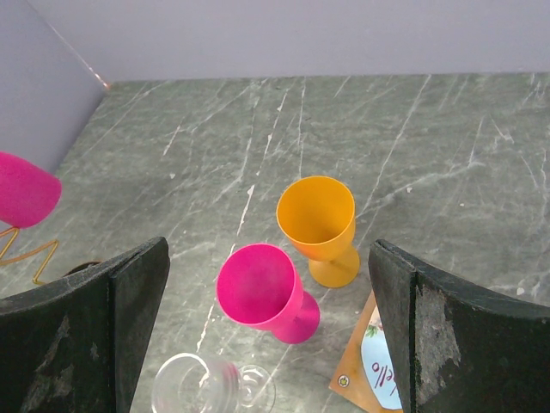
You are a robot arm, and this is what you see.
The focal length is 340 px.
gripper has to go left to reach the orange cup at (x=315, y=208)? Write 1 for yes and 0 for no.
0
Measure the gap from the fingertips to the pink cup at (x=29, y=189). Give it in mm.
My estimate: 408 mm.
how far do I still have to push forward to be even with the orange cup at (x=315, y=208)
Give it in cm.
17.8 cm ahead.
